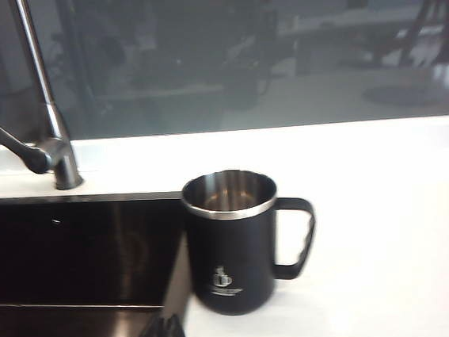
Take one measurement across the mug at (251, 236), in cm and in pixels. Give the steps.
Physical size ≈ 12.3 cm
Opposite edges: (243, 171), (260, 306)
Apparent size = √((260 − 243)² + (306 − 171)²) = 136 px
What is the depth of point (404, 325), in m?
0.299
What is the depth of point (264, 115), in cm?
60.8
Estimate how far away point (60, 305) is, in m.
0.625
